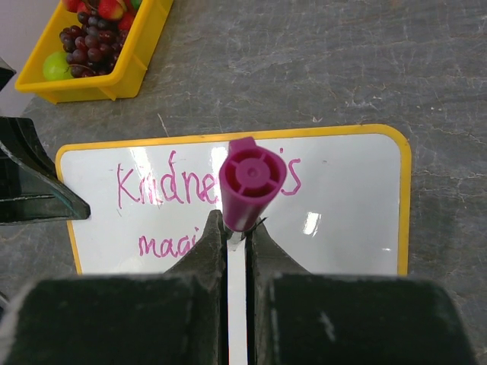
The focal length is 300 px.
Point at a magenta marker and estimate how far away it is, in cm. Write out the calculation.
Location: (253, 171)
Endpoints: (220, 169), (269, 202)
Size in pixels = sqrt((269 - 220)**2 + (202 - 169)**2) = 59 px
Real size ~ 1.3 cm
Depth = focal length * real size / size in pixels = 300 * 1.3 / 59 = 6.6 cm
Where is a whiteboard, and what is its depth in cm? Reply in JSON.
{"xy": [338, 214], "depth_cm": 19.6}
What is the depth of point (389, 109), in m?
0.335
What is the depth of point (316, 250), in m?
0.208
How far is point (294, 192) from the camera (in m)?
0.205
